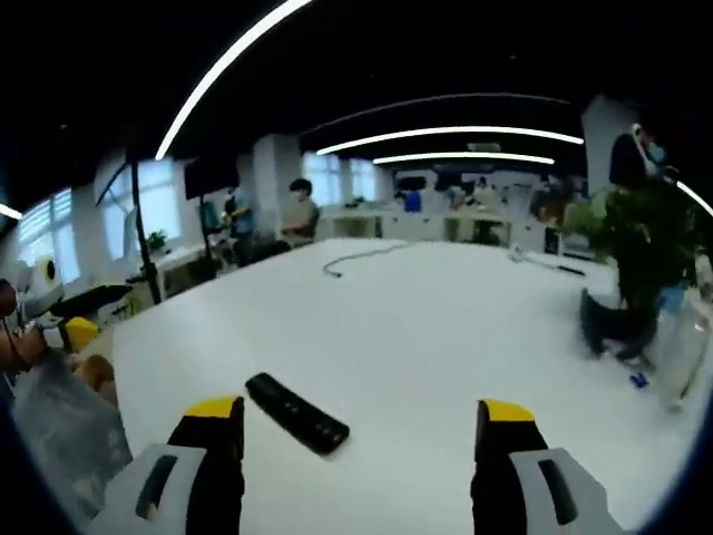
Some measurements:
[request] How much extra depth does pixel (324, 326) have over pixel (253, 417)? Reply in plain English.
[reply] By about 7 inches.
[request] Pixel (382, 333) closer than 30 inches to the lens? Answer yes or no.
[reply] yes
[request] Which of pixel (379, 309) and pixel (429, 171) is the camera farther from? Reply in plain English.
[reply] Pixel (429, 171) is more distant.
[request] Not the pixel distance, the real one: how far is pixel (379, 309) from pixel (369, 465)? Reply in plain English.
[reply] Estimated: 12 inches.
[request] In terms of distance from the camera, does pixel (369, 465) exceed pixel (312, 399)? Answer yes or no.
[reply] no
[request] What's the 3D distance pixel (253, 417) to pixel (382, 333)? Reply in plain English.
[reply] It's about 9 inches.
